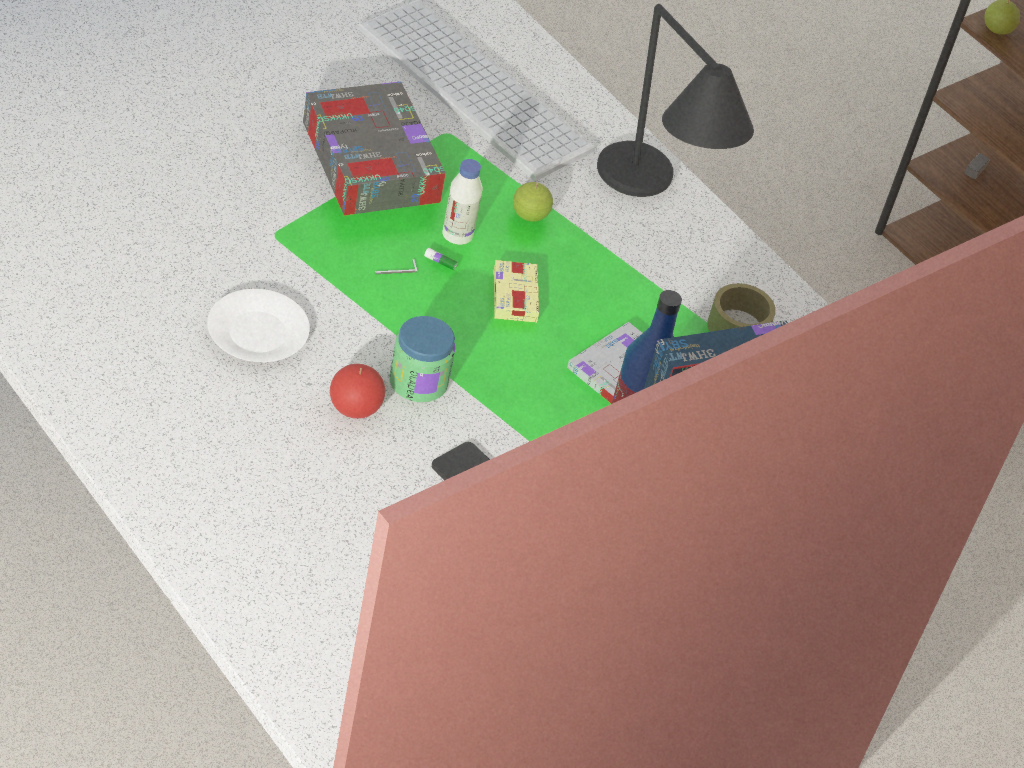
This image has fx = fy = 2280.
How far into the scene is the plate at (258, 325), counting from the camera in m? Number only. 3.24
How far into the scene is the jar at (422, 359), counting from the camera in m? Number only. 3.12
How far into the scene is the spot at pixel (862, 67), counting from the camera in m? Number only. 5.20
How far into the scene is the spot at pixel (488, 425), counting from the camera in m? Number only. 3.18
How far into the scene is the box at (516, 291), counting from the camera in m? Number only. 3.34
How far into the scene is the spot at pixel (499, 281), counting from the camera in m? Number only. 3.35
